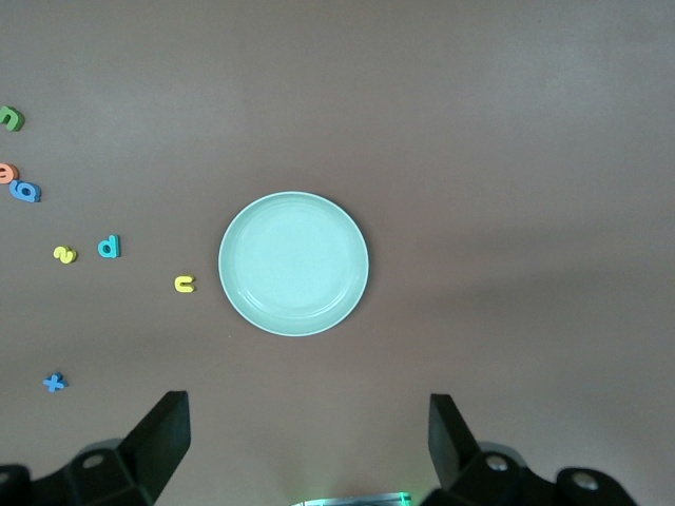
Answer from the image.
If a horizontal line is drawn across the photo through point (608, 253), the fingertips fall below it.
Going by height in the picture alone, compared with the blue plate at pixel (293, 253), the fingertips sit lower.
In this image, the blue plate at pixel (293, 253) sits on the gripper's left.
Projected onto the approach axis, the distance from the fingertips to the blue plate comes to 40.0 cm.
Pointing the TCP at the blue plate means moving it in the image up.
